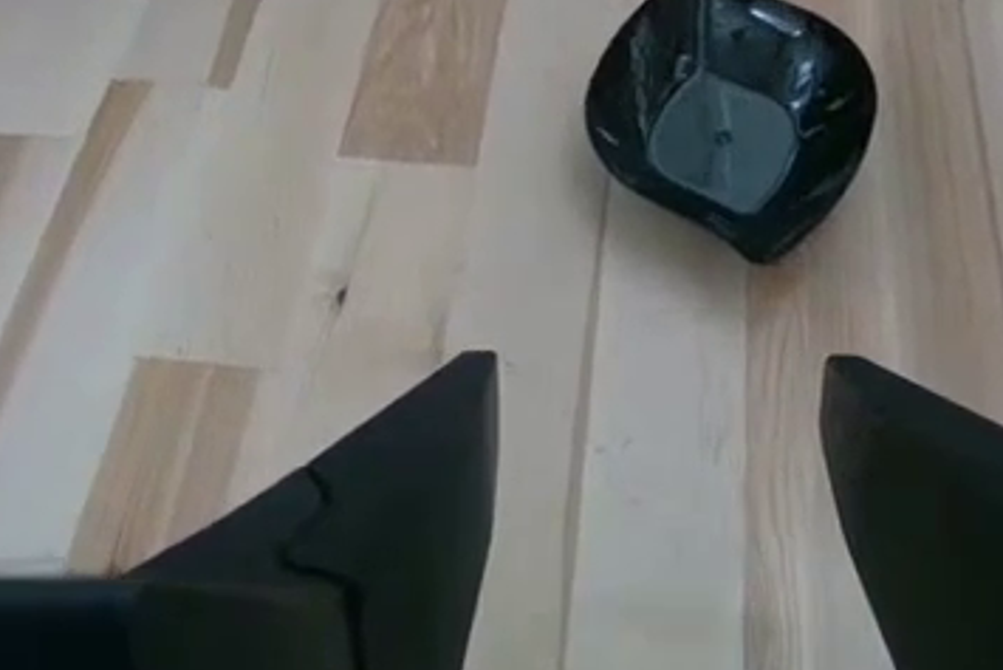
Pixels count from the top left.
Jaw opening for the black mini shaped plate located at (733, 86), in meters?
0.08 m
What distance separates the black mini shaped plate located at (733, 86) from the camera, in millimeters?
304 mm
